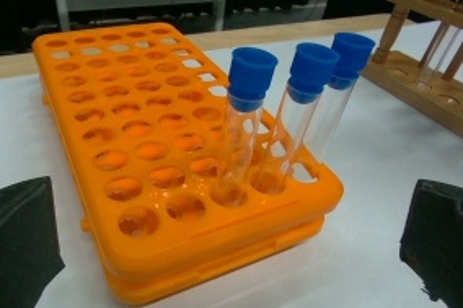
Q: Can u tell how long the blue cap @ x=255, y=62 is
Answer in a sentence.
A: The span of the blue cap @ x=255, y=62 along its longest direction is 2.3 cm.
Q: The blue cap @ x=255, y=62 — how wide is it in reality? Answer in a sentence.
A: The true width of the blue cap @ x=255, y=62 is 1.5 cm.
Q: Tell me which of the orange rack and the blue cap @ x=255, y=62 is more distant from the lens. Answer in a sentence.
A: Between the orange rack and the blue cap @ x=255, y=62, the greater distance from the camera belongs to the orange rack.
